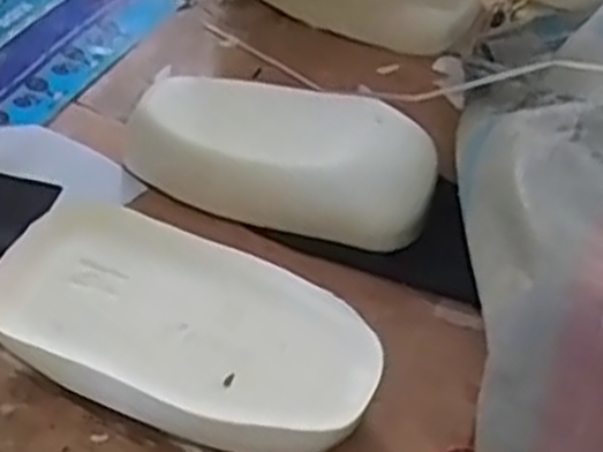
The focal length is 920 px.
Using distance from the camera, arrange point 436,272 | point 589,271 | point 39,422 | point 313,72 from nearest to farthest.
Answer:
point 589,271, point 39,422, point 436,272, point 313,72

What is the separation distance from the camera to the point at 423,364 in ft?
3.099

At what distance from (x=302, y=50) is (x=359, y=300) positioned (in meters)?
0.470

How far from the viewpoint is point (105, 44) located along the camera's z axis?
1324mm

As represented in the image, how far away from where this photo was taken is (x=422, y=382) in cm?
92.8

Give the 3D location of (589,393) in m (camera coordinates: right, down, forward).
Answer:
(0.236, 0.138, 0.753)

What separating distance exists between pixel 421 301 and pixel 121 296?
32.8 cm

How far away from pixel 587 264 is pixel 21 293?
0.521m

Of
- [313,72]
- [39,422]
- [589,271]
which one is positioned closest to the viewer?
[589,271]

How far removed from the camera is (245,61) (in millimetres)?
1331

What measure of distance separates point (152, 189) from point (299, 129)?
7.72 inches

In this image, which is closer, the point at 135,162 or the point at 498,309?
the point at 498,309

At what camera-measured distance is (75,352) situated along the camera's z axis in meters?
0.836

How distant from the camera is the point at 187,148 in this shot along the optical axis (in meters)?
1.062

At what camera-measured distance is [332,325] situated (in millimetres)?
862

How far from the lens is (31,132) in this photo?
1.178 meters

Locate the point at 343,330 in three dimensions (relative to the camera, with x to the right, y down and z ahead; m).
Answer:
(0.039, 0.098, 0.858)

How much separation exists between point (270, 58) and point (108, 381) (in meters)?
0.643

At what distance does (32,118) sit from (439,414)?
0.677 m

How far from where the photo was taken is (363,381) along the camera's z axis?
2.721 ft

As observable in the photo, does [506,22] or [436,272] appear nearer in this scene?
[436,272]

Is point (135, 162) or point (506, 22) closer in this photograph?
point (135, 162)

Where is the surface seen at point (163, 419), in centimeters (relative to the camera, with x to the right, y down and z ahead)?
(-12.7, 17.7, 83.0)
